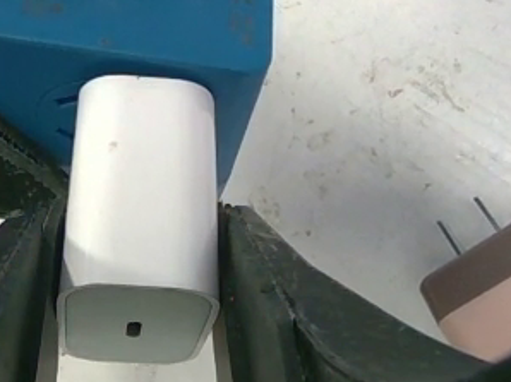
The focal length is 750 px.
Sliding the white plug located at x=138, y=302 straight sideways out of the frame, which way is the shorter trip, right or left?
=> Left
To slip past the dark blue cube socket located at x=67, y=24 without contact, should the gripper travel along the left or right part of the frame?
=> Right
